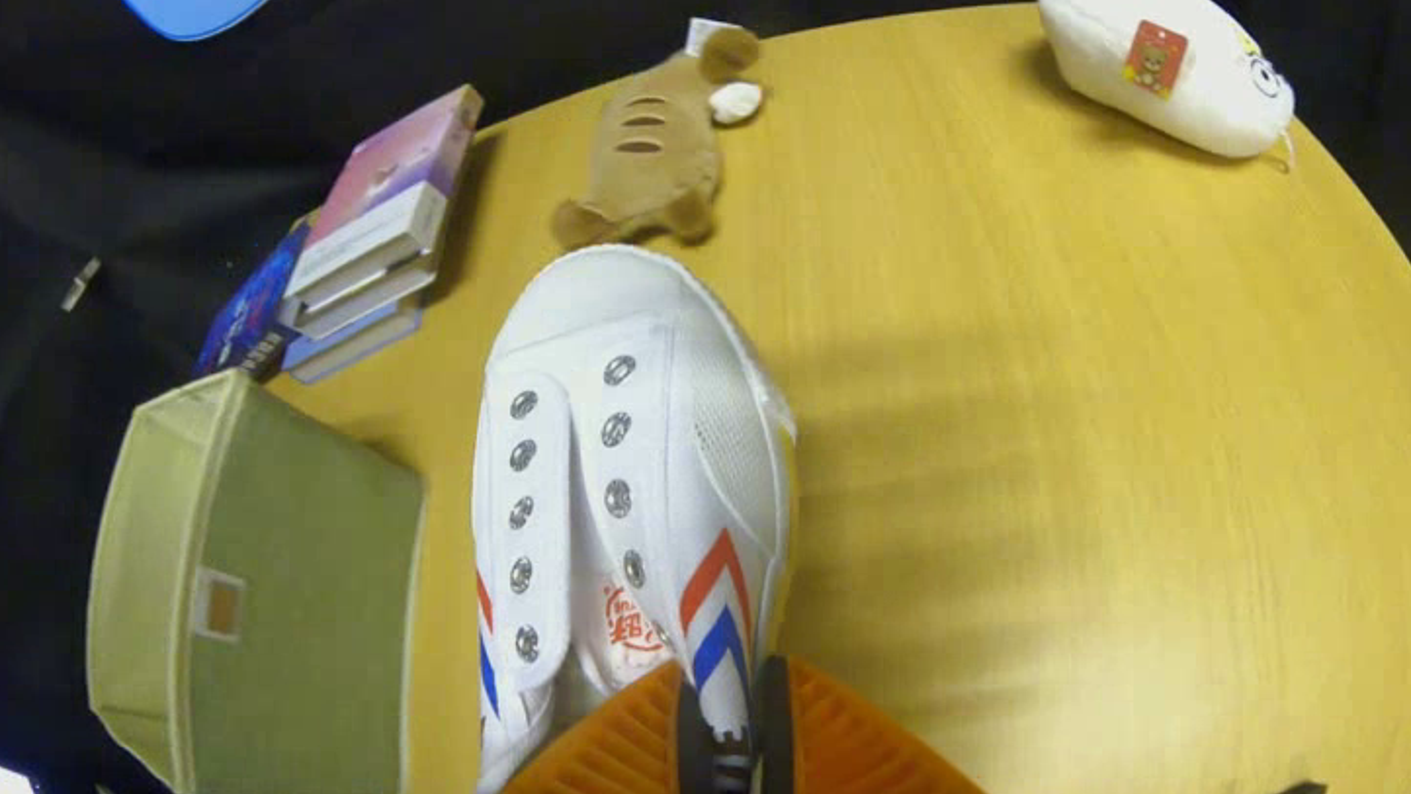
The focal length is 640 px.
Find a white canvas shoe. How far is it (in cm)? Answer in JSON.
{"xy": [620, 468], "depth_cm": 14.5}
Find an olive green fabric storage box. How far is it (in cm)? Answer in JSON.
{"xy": [258, 603], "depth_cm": 25.5}
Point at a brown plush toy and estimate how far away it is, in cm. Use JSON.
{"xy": [649, 163], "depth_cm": 40.4}
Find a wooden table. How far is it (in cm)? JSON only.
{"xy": [1138, 468], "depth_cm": 26.4}
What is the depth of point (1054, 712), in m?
0.22
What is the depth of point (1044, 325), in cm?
31.8
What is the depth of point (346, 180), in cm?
50.7
